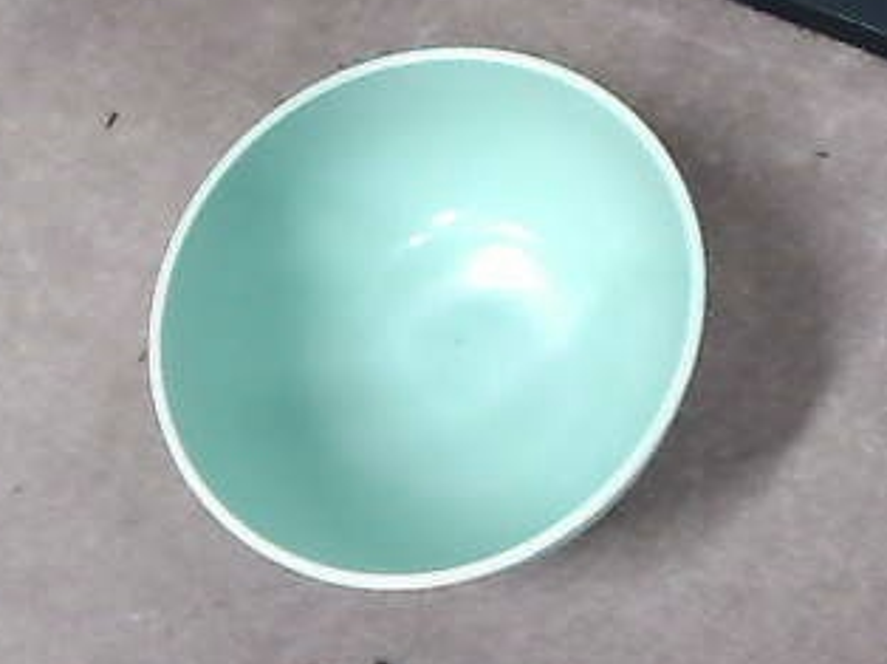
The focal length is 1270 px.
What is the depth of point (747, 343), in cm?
29.7
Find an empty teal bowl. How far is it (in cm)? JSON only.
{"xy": [427, 315], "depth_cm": 32.0}
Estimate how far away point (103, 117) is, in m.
0.378
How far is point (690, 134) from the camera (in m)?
0.317
